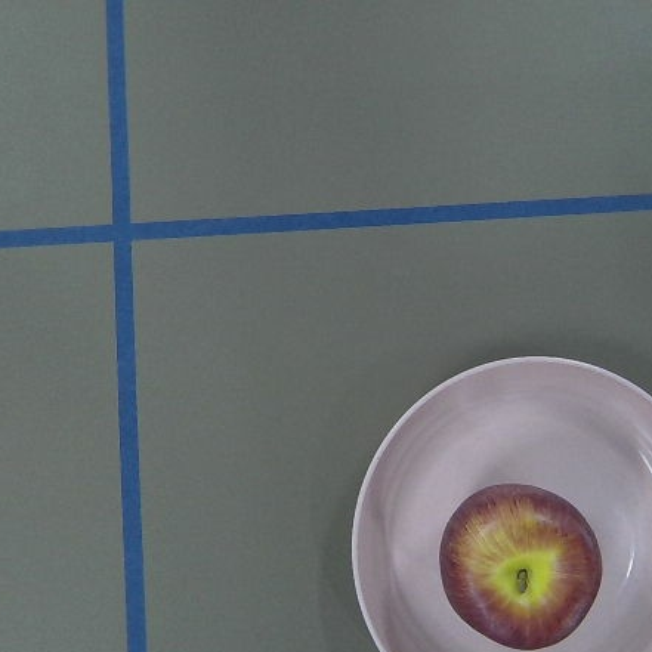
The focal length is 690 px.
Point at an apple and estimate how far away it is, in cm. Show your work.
Pixel: (518, 553)
Edge pixels: (445, 527), (592, 601)
Apparent size = sqrt((592 - 445)^2 + (601 - 527)^2) = 165 px
Actual size ≈ 7.6 cm
Distance = focal length * actual size / apparent size = 690 * 7.6 / 165 = 31.8 cm
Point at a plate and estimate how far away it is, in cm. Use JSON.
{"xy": [558, 425], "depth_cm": 39.5}
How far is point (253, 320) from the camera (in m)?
0.399
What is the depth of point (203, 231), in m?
0.403
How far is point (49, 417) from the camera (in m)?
0.388
